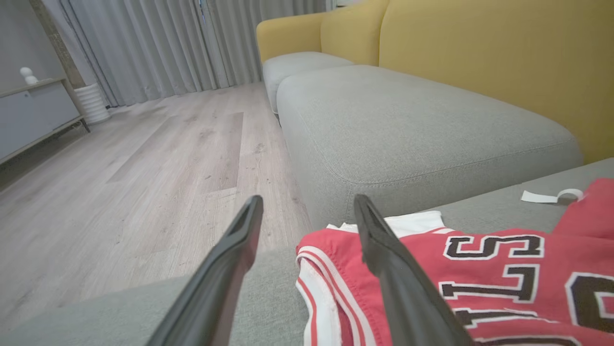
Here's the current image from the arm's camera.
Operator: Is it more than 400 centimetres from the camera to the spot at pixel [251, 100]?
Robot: no
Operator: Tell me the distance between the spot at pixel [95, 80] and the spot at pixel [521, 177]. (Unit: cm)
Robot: approx. 392.9 centimetres
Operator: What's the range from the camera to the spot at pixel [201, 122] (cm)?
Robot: approx. 188.9 centimetres
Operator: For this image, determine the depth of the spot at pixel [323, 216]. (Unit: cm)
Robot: approx. 46.2 centimetres
